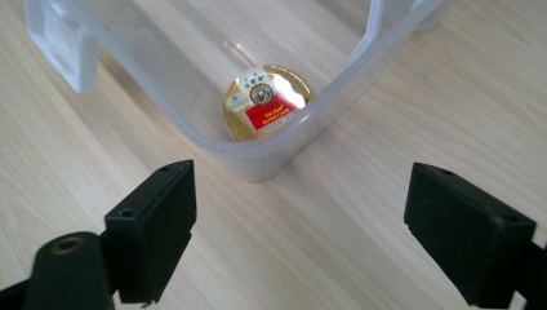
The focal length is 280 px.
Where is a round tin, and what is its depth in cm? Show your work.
Pixel: (268, 93)
Endpoints: (229, 128), (293, 72)
Span in the image = sqrt((293 - 229)^2 + (128 - 72)^2) = 85 px
Physical span ≈ 6.6 cm
Distance = focal length * physical span / span in the image = 280 * 6.6 / 85 = 21.7 cm
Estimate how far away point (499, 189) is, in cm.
22.3
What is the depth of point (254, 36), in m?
0.26
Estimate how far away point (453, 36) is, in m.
0.26
